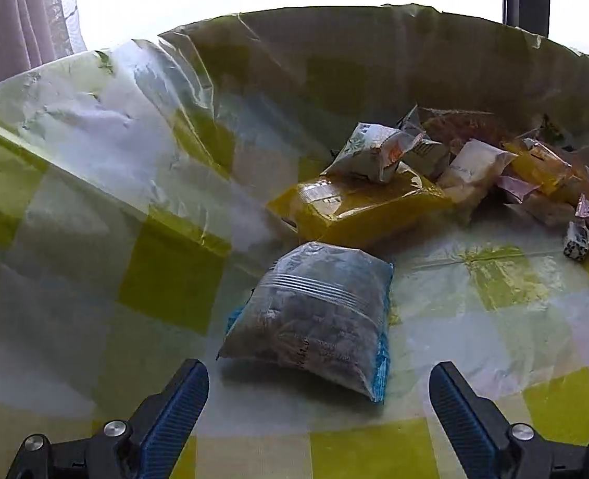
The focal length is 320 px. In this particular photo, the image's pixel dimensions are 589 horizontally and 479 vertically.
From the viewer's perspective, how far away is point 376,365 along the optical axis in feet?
0.46

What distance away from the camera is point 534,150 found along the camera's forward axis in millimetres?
217

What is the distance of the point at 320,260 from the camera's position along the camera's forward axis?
0.522ft

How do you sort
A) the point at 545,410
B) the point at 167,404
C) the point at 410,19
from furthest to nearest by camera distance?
the point at 410,19 > the point at 545,410 > the point at 167,404

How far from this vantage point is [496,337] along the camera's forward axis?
0.15 metres

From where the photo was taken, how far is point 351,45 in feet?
0.90

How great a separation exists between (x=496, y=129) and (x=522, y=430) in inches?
12.02

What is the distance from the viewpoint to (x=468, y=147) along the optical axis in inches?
9.47

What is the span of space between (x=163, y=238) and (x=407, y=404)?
14.8 centimetres

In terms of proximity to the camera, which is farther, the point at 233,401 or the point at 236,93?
the point at 236,93

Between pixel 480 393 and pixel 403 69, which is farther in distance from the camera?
pixel 403 69

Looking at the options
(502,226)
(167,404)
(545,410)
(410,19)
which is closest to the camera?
(167,404)

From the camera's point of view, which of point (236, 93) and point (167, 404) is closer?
point (167, 404)

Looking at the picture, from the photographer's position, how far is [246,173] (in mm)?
234

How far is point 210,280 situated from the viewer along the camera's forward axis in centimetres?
17.7

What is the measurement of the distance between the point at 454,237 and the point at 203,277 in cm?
17.7

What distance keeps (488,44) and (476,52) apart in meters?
0.02

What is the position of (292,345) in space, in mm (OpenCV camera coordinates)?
(-1, 48, 140)

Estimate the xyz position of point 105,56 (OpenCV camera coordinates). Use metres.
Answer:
(-0.138, -0.136, 0.175)

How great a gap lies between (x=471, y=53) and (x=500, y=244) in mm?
225

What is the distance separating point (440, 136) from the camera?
0.26 metres

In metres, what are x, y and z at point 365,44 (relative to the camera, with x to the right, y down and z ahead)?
(0.066, -0.196, 0.272)
